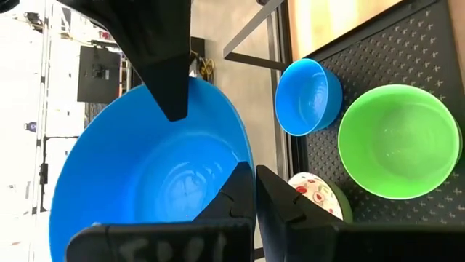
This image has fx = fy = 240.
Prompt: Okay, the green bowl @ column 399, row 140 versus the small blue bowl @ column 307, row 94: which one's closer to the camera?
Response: the green bowl

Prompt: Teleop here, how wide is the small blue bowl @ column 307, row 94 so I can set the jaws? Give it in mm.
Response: 113mm

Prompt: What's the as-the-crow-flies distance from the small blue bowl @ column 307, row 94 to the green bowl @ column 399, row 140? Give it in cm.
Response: 16.7cm

